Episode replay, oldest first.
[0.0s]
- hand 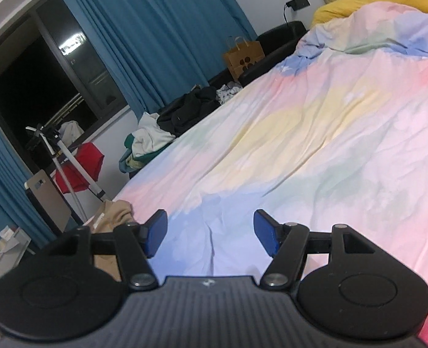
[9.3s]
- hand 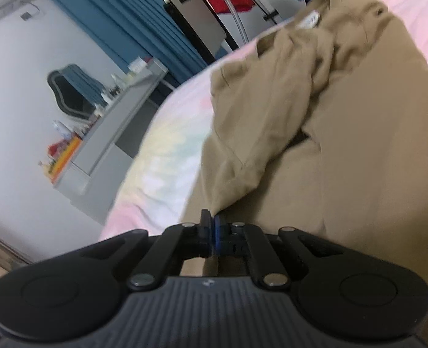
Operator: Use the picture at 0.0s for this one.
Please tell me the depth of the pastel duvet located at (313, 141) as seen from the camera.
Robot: 39.7 cm
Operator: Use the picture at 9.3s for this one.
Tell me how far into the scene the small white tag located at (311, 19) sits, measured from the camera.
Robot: 28.2 cm
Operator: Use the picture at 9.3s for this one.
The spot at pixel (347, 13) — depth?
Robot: 19.4 cm
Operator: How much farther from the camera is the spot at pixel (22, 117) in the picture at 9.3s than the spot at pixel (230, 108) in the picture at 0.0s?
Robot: 30.8 cm
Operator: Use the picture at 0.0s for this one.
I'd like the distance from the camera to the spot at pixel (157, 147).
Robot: 129.7 cm
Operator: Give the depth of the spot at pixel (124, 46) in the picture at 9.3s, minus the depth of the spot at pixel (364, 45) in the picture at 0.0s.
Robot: 113.5 cm
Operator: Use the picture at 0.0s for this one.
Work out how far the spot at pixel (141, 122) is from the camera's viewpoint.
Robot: 147.4 cm
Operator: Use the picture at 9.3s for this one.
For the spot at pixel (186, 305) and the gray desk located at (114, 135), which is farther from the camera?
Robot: the gray desk located at (114, 135)
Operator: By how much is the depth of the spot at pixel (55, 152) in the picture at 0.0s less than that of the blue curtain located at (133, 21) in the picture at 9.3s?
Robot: 34.7 cm
